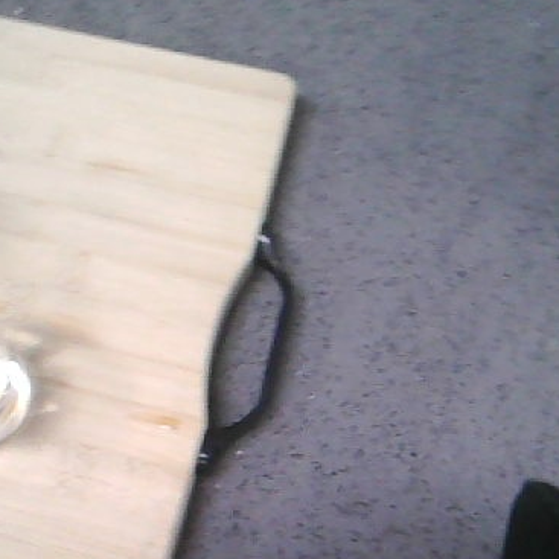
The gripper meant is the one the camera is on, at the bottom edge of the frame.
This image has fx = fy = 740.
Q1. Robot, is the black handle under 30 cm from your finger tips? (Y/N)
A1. Y

